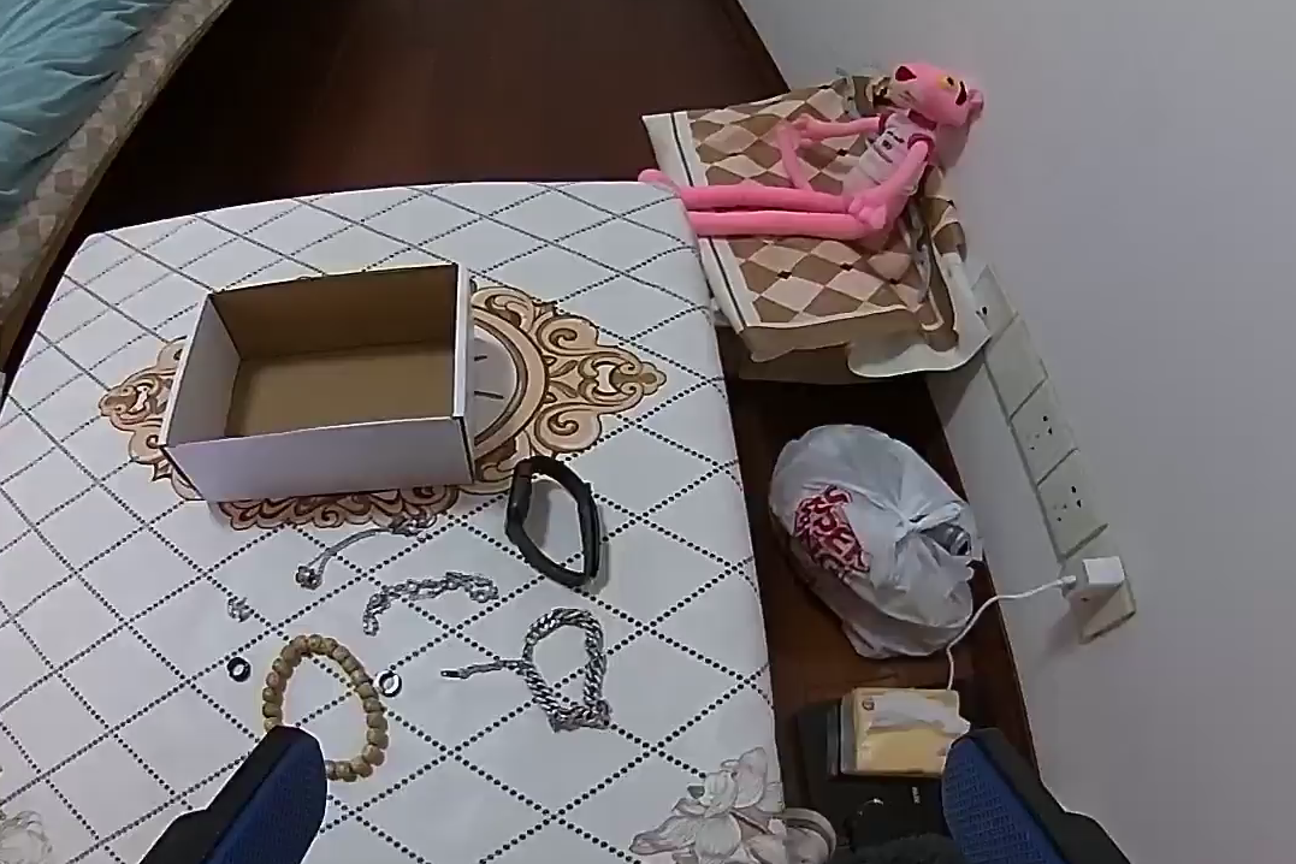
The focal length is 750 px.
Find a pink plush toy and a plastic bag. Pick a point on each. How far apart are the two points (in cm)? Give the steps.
Pink plush toy: pixel (928, 102), depth ≈ 73.4 cm
Plastic bag: pixel (881, 537), depth ≈ 74.4 cm
Offset across the image ≈ 52.5 cm
Depth offset = 74.4 − 73.4 = 1.0 cm
Total distance = √(offset across the image² + depth offset²) = √(52.5² + 1.0²) = 52.5 cm
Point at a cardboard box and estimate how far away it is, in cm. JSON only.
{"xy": [339, 379], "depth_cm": 46.2}
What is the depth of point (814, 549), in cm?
76.7
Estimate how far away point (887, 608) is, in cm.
77.0
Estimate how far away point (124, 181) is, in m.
1.184
